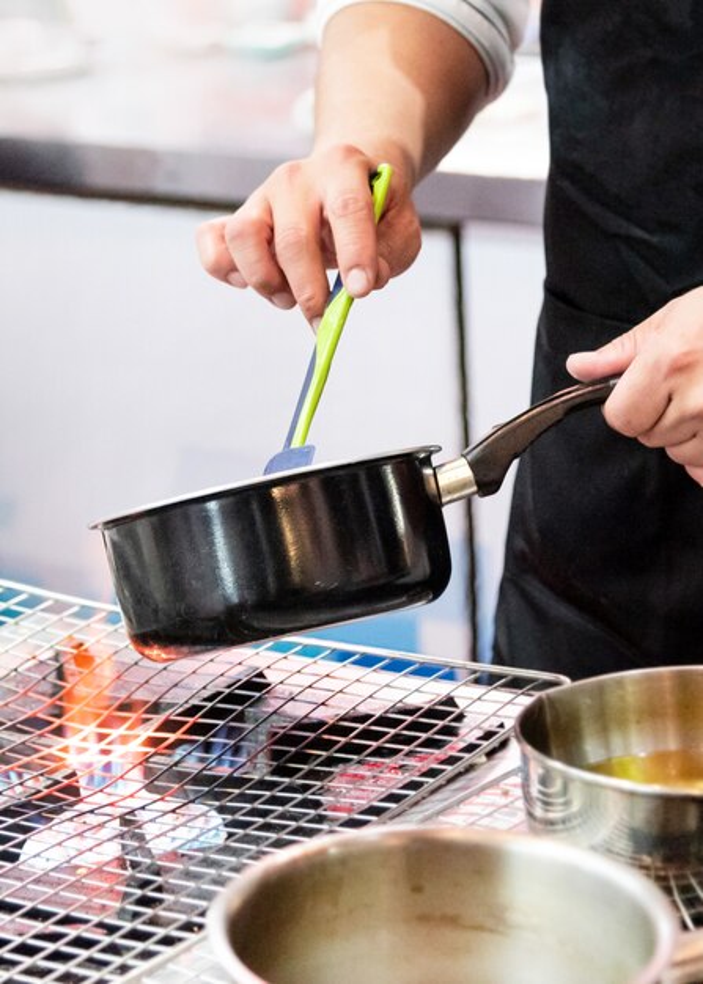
[request] Which is the far one, the black saucepan at pixel column 307, row 541 or the metal bowl at pixel column 441, row 912?
[reply] The black saucepan, it's more distant.
[request] Judging from the image, how far is the spot at pixel column 634, row 478 from the black saucepan at pixel column 307, row 541 (feet)?
[reply] Just about 1.5 ft.
[request] Need the closer of the spatula at pixel column 324, row 356 and the pot rim at pixel column 261, row 483 to the camera.
[reply] The pot rim is in front.
[request] Is the gap between the camera and the spot at pixel column 680, row 214 smaller than 7.7 ft?
[reply] Yes.
